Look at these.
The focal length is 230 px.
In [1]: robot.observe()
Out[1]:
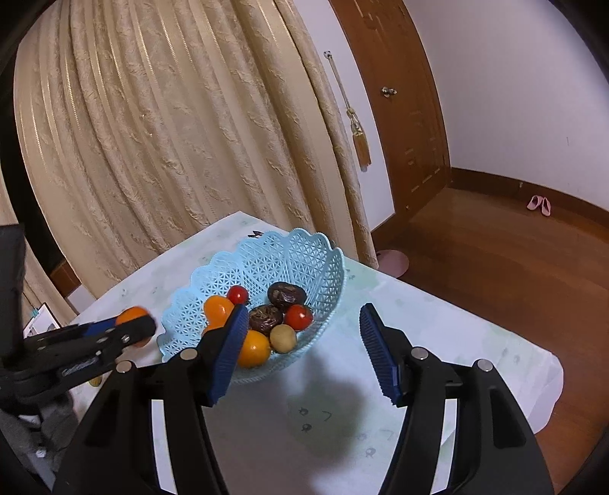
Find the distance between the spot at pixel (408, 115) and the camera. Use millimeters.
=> 1368 mm
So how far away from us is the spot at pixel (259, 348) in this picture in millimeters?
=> 194 mm
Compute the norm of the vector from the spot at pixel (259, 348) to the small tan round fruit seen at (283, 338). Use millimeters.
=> 24 mm
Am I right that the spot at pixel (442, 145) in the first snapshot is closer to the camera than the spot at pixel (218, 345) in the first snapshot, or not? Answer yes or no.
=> no
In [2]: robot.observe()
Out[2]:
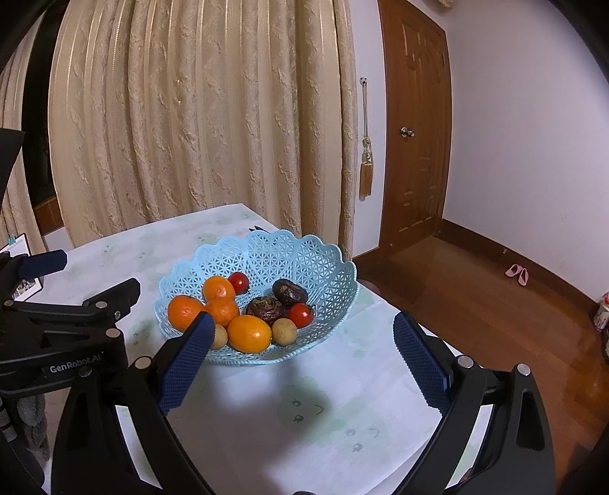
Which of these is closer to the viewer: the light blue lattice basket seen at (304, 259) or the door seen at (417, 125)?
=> the light blue lattice basket
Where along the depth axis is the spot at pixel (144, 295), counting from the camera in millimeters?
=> 292 mm
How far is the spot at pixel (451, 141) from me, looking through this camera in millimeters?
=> 1736 mm
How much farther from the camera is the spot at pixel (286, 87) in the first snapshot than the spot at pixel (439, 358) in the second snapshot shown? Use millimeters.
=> 666 mm
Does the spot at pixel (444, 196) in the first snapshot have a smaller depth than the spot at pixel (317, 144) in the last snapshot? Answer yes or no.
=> no
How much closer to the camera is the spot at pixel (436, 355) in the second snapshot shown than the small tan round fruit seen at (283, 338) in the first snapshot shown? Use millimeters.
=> 133 mm
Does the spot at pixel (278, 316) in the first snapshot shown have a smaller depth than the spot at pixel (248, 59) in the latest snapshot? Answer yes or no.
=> yes
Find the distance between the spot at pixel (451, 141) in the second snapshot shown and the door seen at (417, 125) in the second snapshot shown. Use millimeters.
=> 711 mm
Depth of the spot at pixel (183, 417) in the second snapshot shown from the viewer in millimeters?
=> 144 mm
